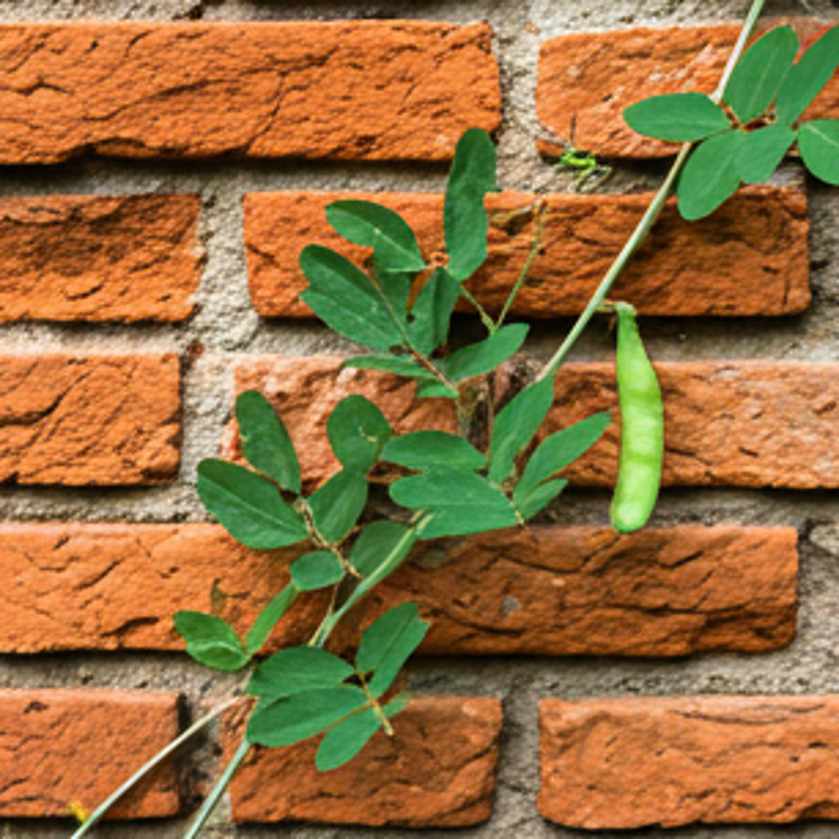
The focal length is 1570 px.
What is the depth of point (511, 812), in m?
0.66
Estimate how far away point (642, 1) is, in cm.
65.7
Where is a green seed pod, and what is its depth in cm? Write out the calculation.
Position in the image: (637, 429)
Opposite edges: (631, 305), (637, 530)
Span in the image = √((637 - 631)² + (530 - 305)²) = 225 px
True span ≈ 9.0 cm
Depth = focal length · true span / span in the image = 1570 · 9.0 / 225 = 62.8 cm
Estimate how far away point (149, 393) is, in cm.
65.4
